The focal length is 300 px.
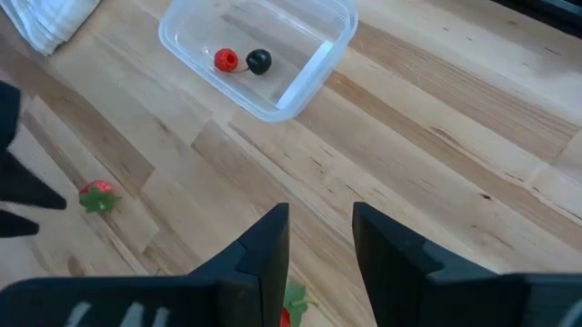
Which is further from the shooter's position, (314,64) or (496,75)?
(314,64)

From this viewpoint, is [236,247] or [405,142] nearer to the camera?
[236,247]

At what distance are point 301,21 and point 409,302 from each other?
0.304m

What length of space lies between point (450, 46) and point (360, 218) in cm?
23.9

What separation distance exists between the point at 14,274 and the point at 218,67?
0.367 metres

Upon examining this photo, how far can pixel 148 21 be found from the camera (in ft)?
1.223

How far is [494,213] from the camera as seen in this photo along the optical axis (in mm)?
229

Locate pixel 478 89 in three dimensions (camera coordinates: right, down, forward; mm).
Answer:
(156, -64, 250)

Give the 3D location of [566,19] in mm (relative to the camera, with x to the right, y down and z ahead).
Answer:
(218, -118, 237)

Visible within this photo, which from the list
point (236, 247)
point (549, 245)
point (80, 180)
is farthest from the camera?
point (80, 180)

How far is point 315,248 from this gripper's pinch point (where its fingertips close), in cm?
16.6

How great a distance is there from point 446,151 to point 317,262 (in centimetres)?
14.7

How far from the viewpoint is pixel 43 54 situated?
0.417m

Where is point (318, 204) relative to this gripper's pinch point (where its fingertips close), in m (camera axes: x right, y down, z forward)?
(0.011, 0.018, 0.162)

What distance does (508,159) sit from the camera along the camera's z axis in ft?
0.768

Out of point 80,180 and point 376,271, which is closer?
point 376,271

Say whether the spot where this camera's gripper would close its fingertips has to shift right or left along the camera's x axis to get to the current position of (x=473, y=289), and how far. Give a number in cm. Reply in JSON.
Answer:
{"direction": "right", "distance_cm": 1.7}

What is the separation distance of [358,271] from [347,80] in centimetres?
17.5

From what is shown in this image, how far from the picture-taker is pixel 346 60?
28.7 cm

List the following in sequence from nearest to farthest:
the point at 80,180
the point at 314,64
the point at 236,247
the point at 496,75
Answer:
the point at 236,247
the point at 496,75
the point at 314,64
the point at 80,180

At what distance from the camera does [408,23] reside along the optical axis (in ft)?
0.906

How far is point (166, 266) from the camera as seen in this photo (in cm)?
30.5

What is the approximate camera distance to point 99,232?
1.110 feet

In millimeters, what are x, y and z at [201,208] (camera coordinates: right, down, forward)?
(-98, 45, 305)

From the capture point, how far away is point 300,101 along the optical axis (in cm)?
29.3

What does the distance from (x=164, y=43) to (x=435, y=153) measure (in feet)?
1.082

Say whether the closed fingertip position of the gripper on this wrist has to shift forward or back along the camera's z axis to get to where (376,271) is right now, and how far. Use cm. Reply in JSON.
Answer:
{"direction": "back", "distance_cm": 2.7}
